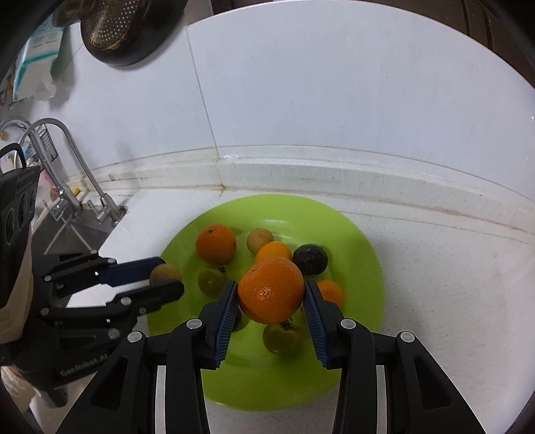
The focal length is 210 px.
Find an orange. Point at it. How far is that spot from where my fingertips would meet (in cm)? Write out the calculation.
Where the fingertips would meet: at (272, 285), depth ~ 12.9 cm
Orange: at (272, 286), depth ~ 10.1 cm
Forward = object depth - fingertip depth = 10.1 - 12.9 = -2.8 cm
Right of the fingertips ~ 0.0 cm
Down from the fingertips ~ -0.7 cm
Straight-line distance = sqrt(forward**2 + right**2 + down**2) = sqrt((-2.8)**2 + 0.0**2 + (-0.7)**2) = 2.9 cm
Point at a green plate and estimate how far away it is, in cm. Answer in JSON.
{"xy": [253, 380], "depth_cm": 12.0}
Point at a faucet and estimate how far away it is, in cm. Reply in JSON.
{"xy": [110, 208], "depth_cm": 30.0}
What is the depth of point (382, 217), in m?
0.227
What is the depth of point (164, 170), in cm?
31.1
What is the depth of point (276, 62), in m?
0.166
